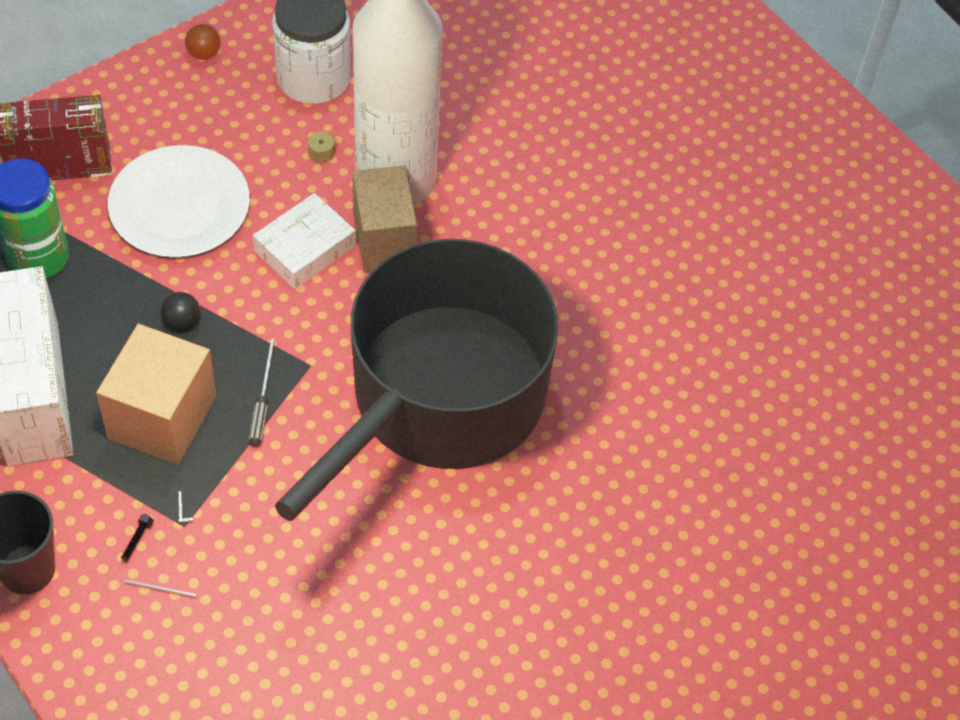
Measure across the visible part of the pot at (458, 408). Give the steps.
Real size ≈ 19.0 cm
Opposite edges: (353, 368), (528, 436)
Size in the image = √((528 − 353)² + (436 − 368)²) = 188 px
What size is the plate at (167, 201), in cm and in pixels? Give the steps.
Real size ≈ 14.8 cm
Opposite edges: (108, 206), (248, 196)
Size in the image = √((248 − 108)² + (206 − 196)²) = 140 px
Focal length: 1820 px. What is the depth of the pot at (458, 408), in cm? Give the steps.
Distance = focal length × real size / size in the image = 1820 × 19.0 / 188 = 183.9 cm
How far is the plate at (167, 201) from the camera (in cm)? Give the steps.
Distance = focal length × real size / size in the image = 1820 × 14.8 / 140 = 192.4 cm
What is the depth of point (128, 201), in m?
1.94
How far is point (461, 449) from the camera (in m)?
1.76
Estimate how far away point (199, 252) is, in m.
1.90
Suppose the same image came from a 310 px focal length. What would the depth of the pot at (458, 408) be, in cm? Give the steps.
Distance = focal length × real size / size in the image = 310 × 19.0 / 188 = 31.3 cm
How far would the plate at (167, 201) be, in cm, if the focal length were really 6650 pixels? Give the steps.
Distance = focal length × real size / size in the image = 6650 × 14.8 / 140 = 703.0 cm
